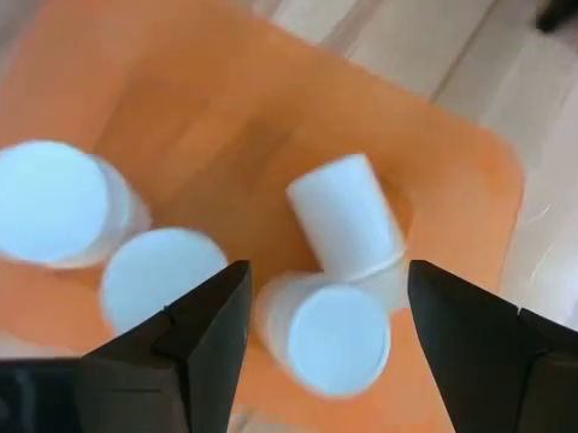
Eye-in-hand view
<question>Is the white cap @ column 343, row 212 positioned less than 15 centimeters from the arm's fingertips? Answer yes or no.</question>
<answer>Yes.</answer>
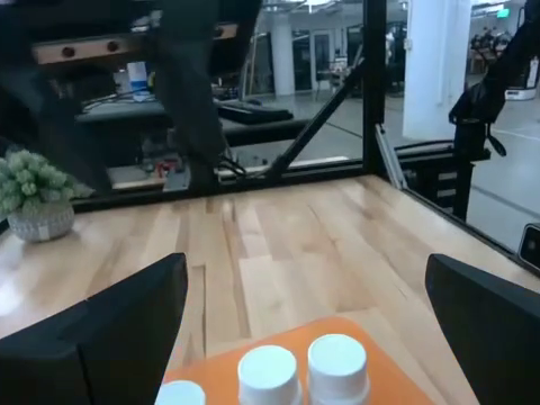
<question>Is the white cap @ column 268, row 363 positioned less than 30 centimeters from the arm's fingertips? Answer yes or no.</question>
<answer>Yes.</answer>
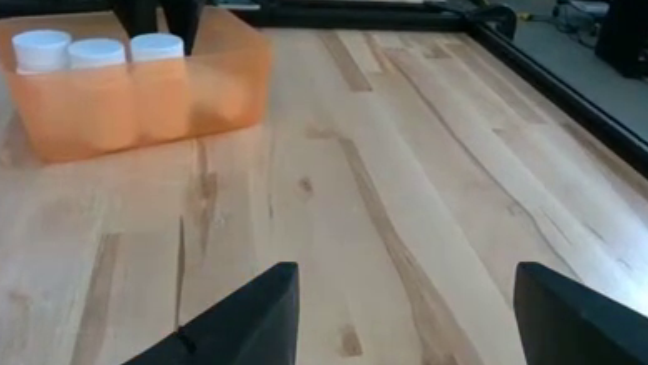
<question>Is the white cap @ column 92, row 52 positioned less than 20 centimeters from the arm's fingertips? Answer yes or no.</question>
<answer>No.</answer>
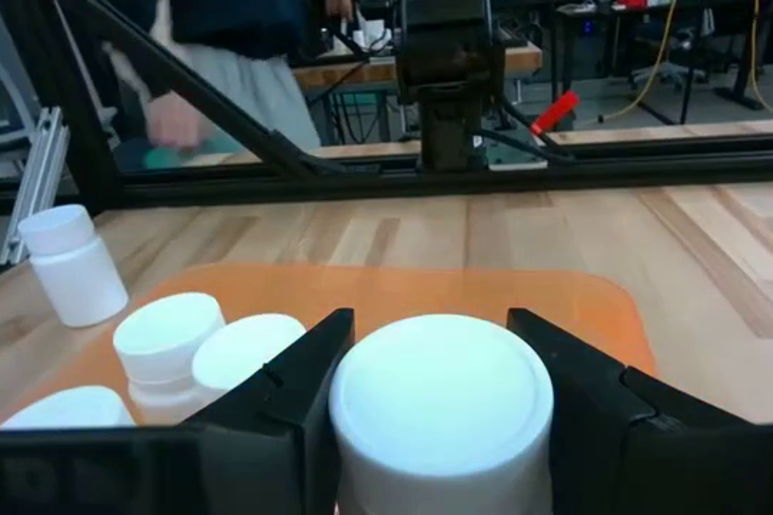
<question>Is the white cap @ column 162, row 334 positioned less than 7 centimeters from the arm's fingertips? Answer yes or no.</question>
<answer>No.</answer>
